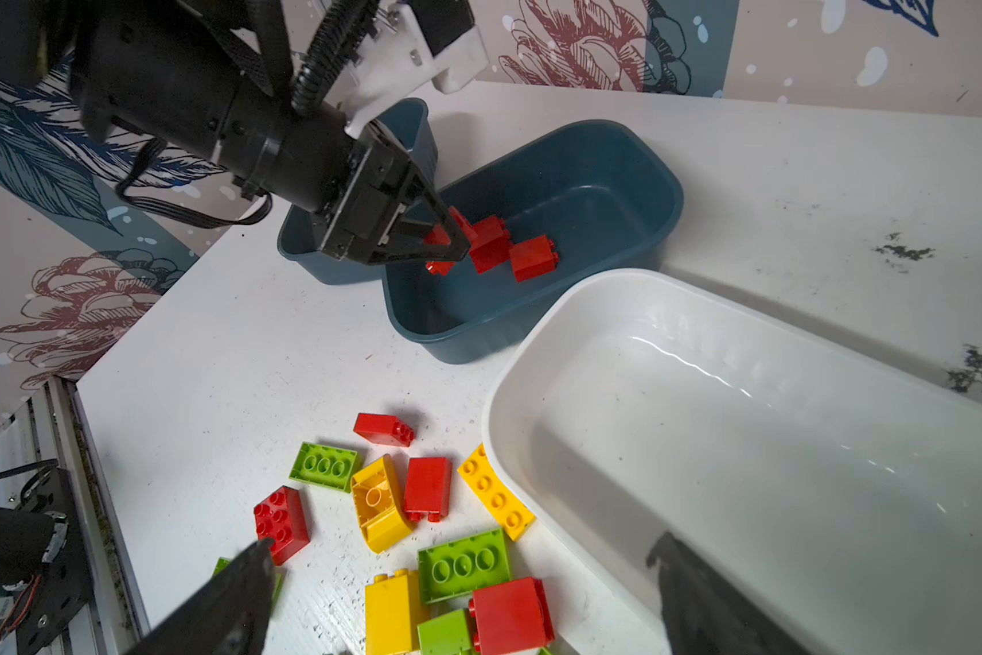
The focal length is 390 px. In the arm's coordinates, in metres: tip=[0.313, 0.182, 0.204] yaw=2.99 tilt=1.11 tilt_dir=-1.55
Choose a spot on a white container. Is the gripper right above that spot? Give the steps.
White container: pixel (753, 477)
Where the gripper would land: (566, 599)
Error right in the image ~ 0.123 m
Error up in the image ~ 0.056 m
Image right, in the arm's axes = (cos(yaw), sin(yaw)) = (cos(2.99), sin(2.99)) = (-0.989, 0.151)
Image up, in the arm's axes = (-sin(yaw), cos(yaw)) = (-0.151, -0.989)
Move = error right * image right + error up * image up = 0.123 * (-0.989, 0.151) + 0.056 * (-0.151, -0.989) = (-0.130, -0.037) m
Target = tip + move = (0.313, 0.182) + (-0.130, -0.037) = (0.183, 0.145) m
Distance to move = sqrt((-0.130)**2 + (-0.037)**2) = 0.135 m
Lined up (within 0.02 m)? 0.135 >= 0.02, so no
